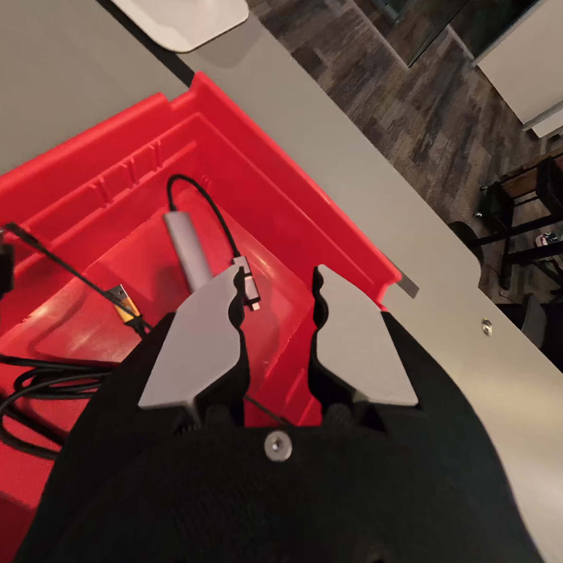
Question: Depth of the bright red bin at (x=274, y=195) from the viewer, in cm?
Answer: 20

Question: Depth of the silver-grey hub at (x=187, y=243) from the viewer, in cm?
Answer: 20

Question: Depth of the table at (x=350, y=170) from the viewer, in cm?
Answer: 35

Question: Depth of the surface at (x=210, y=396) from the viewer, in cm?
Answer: 7

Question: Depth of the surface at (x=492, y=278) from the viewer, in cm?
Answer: 177

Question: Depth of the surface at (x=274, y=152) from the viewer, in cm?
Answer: 17

